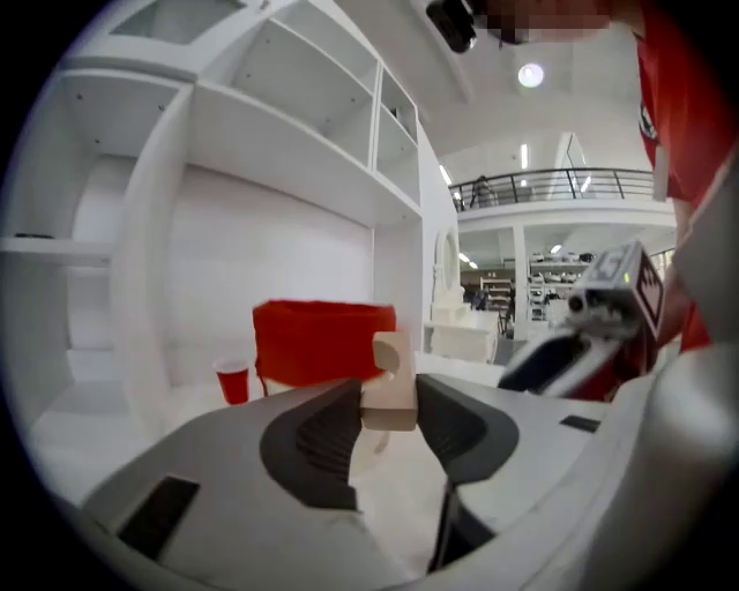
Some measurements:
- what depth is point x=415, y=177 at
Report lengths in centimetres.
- Maybe 61.0 cm.
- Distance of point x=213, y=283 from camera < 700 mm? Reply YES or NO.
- YES.
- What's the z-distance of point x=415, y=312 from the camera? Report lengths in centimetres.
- Close to 64.0 cm.
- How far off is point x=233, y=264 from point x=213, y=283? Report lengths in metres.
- Roughly 0.068 m.
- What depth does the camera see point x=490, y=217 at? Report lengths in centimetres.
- Roughly 230.3 cm.
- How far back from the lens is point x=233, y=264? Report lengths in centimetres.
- I'd estimate 36.0 cm.
